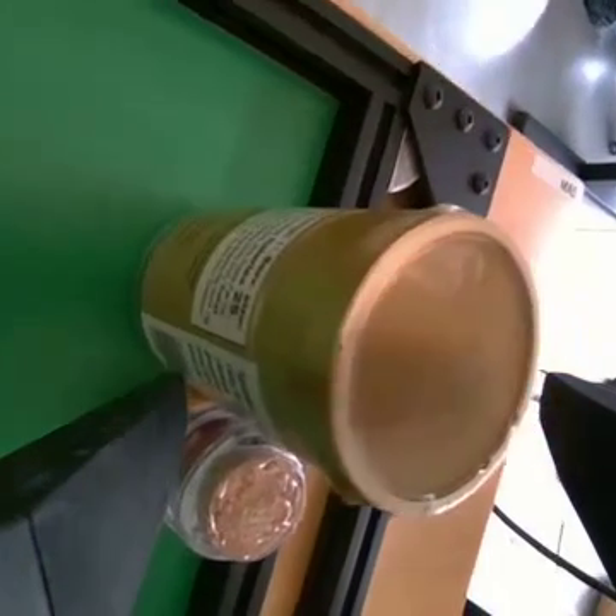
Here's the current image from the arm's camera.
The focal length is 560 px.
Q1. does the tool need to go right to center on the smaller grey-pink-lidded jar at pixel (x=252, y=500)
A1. No.

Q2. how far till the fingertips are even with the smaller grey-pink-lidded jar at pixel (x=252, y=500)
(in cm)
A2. 2 centimetres.

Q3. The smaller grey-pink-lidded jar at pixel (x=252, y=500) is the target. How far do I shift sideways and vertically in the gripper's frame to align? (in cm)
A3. 3 centimetres to the left and 4 centimetres down.

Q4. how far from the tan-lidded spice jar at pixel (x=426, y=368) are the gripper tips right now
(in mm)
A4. 15 millimetres.

